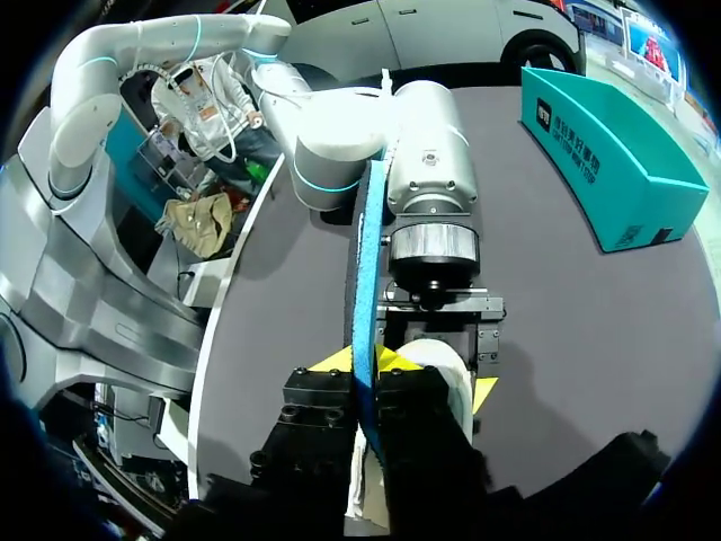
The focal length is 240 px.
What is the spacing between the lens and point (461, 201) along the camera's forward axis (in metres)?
0.209

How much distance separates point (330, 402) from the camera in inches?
2.94

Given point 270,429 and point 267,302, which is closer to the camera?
point 270,429

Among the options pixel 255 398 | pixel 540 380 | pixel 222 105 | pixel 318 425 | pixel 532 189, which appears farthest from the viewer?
pixel 222 105

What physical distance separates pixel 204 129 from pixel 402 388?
140.8 centimetres

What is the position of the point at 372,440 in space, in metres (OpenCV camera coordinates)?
(0.003, 0.081, 0.085)

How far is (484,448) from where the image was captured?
0.158m

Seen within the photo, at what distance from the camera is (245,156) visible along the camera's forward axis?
1125 millimetres

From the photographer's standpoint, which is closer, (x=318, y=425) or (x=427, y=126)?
(x=318, y=425)

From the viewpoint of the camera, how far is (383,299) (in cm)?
21.5

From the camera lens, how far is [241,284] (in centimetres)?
38.8

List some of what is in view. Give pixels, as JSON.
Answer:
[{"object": "insole", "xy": [363, 259]}]

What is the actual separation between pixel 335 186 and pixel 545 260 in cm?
28.4

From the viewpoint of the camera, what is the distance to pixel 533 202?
285 millimetres

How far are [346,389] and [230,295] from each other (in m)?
0.388

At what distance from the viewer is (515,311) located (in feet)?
0.732

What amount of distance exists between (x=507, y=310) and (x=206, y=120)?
56.09 inches

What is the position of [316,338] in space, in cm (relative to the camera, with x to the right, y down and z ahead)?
(-6.3, 10.0, 28.6)
